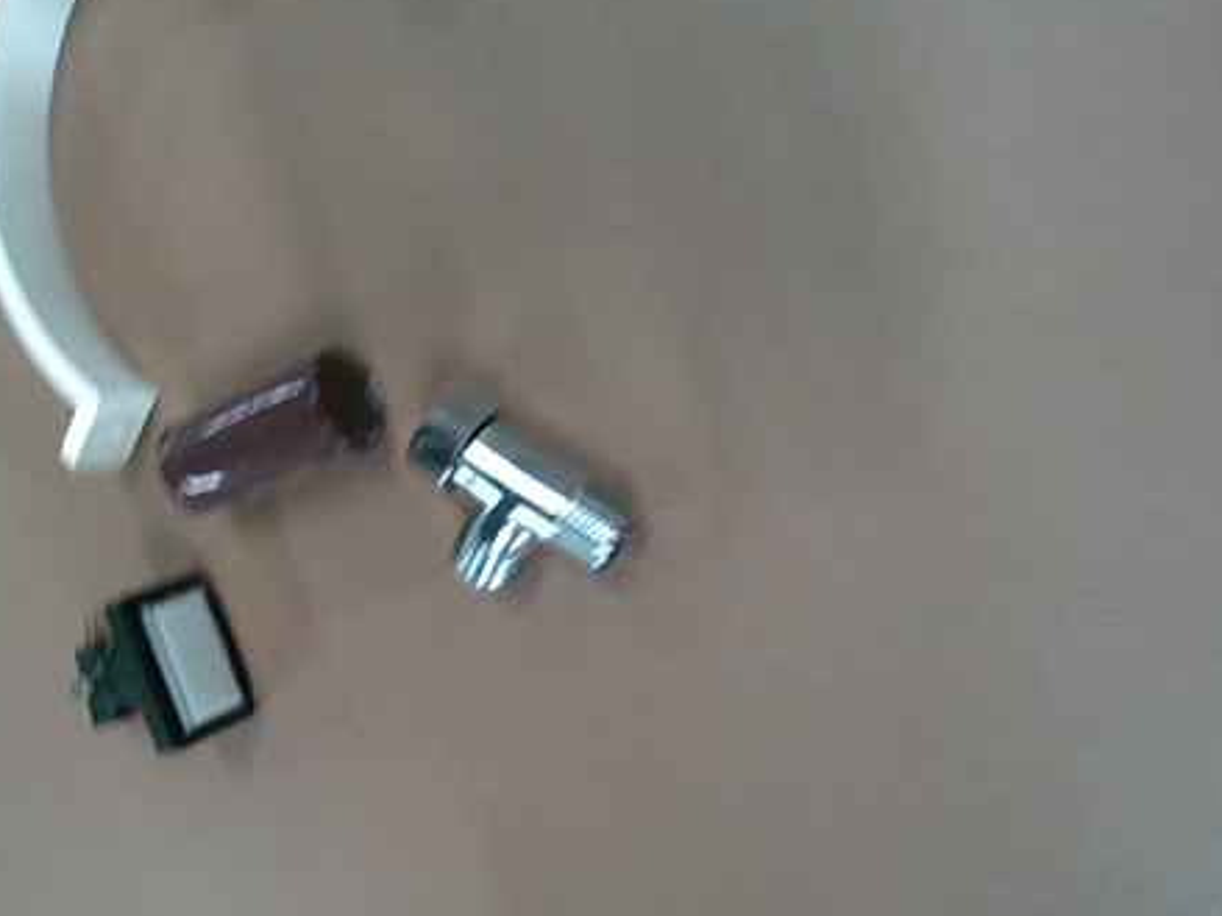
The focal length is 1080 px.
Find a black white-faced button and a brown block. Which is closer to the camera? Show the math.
Black white-faced button: pixel (182, 661), depth ≈ 33.3 cm
Brown block: pixel (265, 435), depth ≈ 29.0 cm
Compare the depths: 29.0 < 33.3
Answer: brown block
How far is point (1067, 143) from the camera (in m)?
0.216
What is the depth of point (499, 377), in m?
0.284
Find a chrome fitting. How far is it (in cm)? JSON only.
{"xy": [524, 488], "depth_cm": 27.0}
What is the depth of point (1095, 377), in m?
0.224
